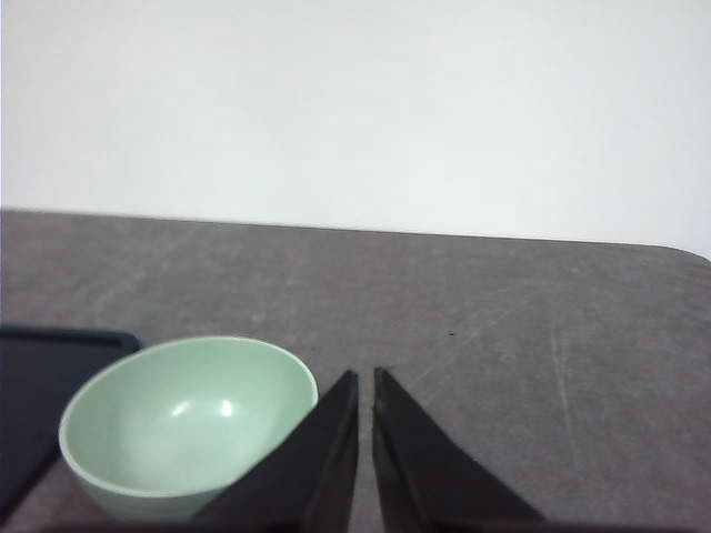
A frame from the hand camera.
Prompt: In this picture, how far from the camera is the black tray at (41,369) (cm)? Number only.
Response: 39.3

